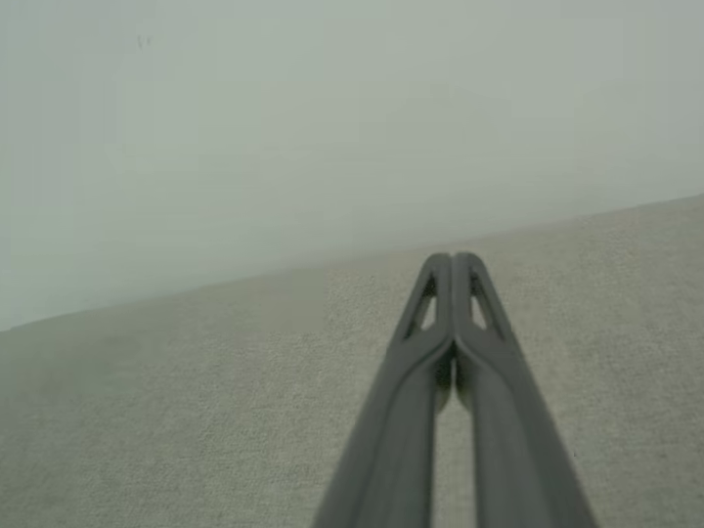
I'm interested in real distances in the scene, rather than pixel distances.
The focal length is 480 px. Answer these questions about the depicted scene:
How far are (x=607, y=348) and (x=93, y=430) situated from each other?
13.61 inches

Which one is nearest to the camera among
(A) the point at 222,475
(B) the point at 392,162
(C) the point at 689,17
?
(A) the point at 222,475

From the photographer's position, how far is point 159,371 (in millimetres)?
409

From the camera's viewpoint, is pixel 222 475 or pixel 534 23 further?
pixel 534 23

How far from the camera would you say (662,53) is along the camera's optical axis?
456 millimetres

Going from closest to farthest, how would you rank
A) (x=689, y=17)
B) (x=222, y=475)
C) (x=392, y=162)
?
(x=222, y=475), (x=689, y=17), (x=392, y=162)

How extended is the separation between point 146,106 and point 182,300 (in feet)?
0.906

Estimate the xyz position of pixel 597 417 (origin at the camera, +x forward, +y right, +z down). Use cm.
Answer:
(22.2, 12.0, 7.6)

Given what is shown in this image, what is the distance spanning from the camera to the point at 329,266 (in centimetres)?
49.0

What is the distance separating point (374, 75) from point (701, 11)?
1.185ft

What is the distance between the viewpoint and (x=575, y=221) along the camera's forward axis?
1.321ft

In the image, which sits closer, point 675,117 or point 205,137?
point 675,117

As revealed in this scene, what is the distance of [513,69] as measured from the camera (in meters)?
0.508

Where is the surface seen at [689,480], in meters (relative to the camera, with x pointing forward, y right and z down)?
(0.181, 0.141, 0.093)

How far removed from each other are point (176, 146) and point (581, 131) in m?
0.512

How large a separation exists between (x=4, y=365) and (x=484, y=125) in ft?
1.844

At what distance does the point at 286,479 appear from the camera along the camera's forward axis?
0.868 ft

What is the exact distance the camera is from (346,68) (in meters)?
0.557

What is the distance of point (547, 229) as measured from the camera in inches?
15.86

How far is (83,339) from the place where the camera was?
528 millimetres

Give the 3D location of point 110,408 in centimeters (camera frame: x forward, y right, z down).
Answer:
(38.6, -17.1, 10.3)

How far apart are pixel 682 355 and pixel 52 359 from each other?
531 millimetres

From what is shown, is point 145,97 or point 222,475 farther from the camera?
point 145,97
